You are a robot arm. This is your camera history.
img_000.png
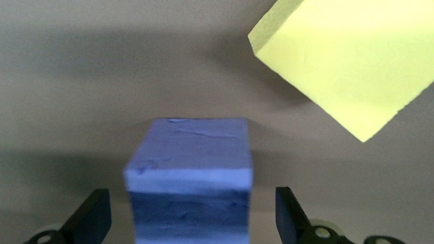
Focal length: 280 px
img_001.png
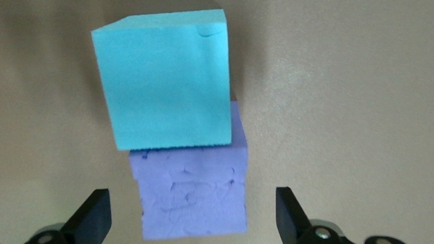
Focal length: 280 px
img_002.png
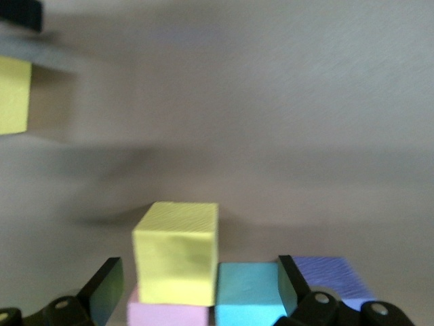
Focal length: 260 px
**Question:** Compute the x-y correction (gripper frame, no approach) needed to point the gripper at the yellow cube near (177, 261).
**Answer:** 2.0 centimeters left, then 1.9 centimeters down

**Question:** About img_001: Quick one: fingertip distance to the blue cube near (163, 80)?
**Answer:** 7.3 centimeters

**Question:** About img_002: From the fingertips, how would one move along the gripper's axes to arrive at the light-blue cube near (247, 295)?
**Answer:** 3.6 centimeters right, then 5.6 centimeters down, then 4.7 centimeters forward

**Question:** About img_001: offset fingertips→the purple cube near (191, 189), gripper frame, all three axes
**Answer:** 0.1 centimeters left, then 0.7 centimeters up, then 1.2 centimeters back

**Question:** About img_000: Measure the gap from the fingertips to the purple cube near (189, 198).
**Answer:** 3.4 centimeters

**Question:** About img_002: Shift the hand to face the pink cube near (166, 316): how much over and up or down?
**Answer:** 3.1 centimeters left, then 7.0 centimeters down

